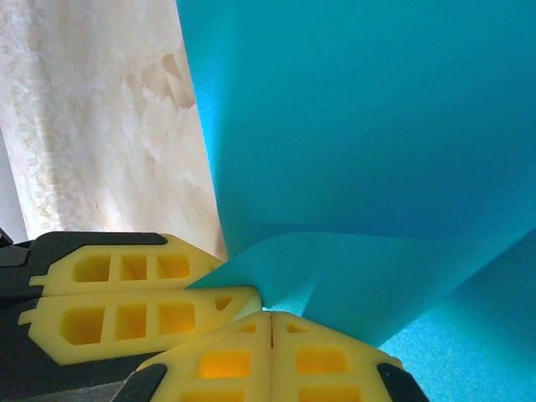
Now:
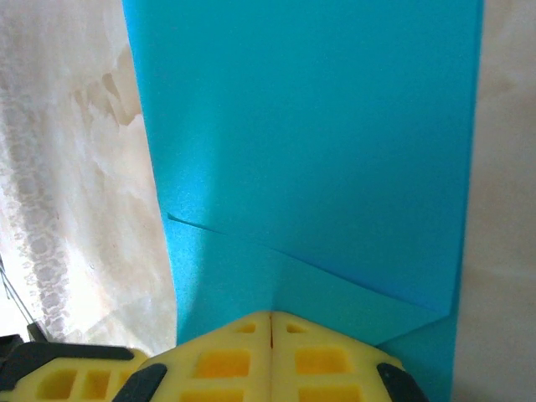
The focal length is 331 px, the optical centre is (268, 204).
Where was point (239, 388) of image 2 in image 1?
on the gripper
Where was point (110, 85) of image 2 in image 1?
[171, 66]
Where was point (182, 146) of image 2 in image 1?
[258, 128]
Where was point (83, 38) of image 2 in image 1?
[141, 18]
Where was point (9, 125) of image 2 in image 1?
[44, 114]
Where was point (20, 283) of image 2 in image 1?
hidden
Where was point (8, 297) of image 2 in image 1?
hidden
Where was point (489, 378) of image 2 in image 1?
out of view
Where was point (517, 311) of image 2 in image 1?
out of view
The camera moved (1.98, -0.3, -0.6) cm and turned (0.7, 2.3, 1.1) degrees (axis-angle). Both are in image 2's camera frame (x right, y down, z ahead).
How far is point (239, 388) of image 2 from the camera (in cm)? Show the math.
In image 1: it moves with the camera, so can't triangulate
Depth ≈ 5.8 cm
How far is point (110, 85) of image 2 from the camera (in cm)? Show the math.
In image 1: (171, 66)
Lens distortion: small
Without the rotation = (171, 66) rotated by (-0.7, -2.3, -1.1) degrees = (154, 71)
Shift in x = 154 - 110 = 44 px
Pixels from centre = 154 - 268 = -114 px
Depth = (focal length × move right - pixels from centre × move ahead) / shift = (331 × 1.98 - (-114) × (-0.6)) / 44 = (655.38 - 68.4) / 44 = 586.98 / 44 = 13.3 cm
